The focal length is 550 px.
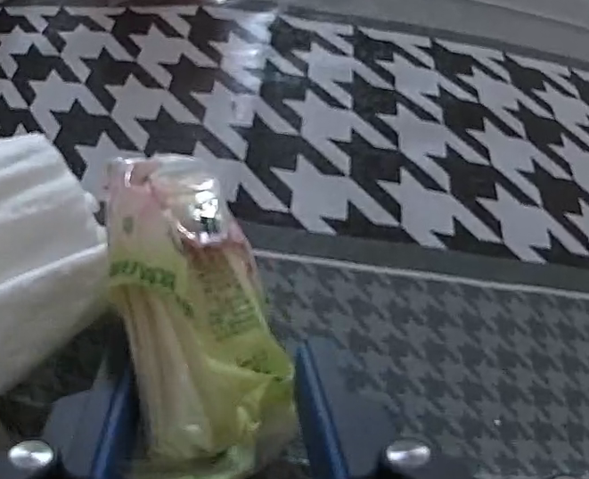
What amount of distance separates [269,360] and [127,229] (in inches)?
1.64

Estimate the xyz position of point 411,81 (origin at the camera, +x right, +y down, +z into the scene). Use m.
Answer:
(0.049, -0.064, 0.215)

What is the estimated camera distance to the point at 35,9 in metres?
0.235

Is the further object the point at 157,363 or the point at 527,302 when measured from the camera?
the point at 527,302

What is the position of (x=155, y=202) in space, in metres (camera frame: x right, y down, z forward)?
(-0.031, -0.008, 0.118)

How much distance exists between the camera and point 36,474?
0.069m

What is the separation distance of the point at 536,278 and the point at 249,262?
0.323 ft

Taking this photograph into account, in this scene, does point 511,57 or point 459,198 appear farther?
point 511,57

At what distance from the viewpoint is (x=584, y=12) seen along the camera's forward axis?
0.875ft

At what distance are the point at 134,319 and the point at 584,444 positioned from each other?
5.05 inches

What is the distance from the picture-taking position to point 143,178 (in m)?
0.123

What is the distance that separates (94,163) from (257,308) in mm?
95

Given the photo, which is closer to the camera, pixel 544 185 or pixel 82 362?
pixel 82 362

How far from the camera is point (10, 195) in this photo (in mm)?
121

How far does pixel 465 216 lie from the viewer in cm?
17.7

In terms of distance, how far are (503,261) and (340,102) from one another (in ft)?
0.281

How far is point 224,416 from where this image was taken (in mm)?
104

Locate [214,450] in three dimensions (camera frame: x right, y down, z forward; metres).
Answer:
(-0.015, 0.042, 0.102)

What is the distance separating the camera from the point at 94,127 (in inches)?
7.45

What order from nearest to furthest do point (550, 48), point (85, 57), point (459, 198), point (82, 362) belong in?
point (82, 362), point (459, 198), point (85, 57), point (550, 48)

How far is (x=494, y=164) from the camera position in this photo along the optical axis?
19.2cm

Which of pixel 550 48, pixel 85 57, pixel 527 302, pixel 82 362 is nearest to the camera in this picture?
pixel 82 362

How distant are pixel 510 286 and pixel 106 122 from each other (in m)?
0.152
